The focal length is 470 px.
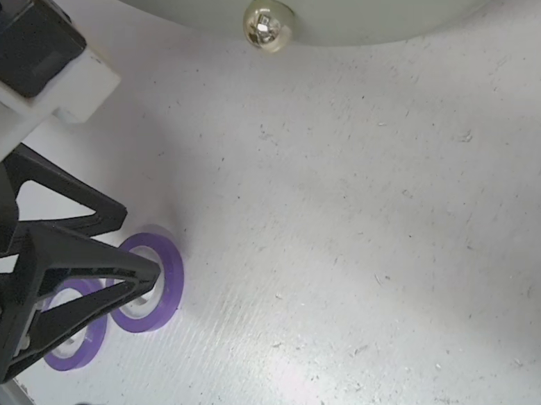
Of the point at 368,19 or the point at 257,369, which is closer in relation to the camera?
the point at 368,19

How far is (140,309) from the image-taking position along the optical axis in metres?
0.279

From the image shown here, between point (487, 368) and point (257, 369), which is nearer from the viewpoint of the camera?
point (487, 368)

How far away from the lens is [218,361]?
0.826 ft

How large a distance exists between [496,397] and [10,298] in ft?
0.661

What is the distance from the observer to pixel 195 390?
25.6 cm

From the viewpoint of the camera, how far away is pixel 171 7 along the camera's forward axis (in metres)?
0.221

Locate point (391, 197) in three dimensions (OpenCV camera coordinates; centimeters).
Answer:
(5.8, -0.3, 21.9)

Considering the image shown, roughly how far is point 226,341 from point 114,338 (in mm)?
76

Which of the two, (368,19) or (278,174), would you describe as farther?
(278,174)

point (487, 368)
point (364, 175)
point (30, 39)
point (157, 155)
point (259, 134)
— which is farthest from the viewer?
point (157, 155)

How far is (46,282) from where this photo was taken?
21.8 centimetres

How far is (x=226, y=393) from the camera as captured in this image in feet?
0.813

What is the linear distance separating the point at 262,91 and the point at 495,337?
159 millimetres

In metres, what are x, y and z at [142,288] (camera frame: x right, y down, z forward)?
(-0.067, 0.041, 0.256)

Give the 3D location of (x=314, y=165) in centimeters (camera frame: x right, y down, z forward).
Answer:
(2.4, -1.9, 23.9)

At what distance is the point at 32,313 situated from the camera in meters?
0.212

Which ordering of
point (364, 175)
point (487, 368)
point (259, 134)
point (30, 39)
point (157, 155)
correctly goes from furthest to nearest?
point (157, 155) > point (259, 134) > point (364, 175) > point (487, 368) > point (30, 39)

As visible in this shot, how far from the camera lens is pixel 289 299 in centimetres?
23.7

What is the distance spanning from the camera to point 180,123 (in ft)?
0.923

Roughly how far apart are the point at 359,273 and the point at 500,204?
0.069m

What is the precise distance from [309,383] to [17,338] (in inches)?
5.13

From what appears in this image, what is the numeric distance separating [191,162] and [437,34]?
15.0 cm
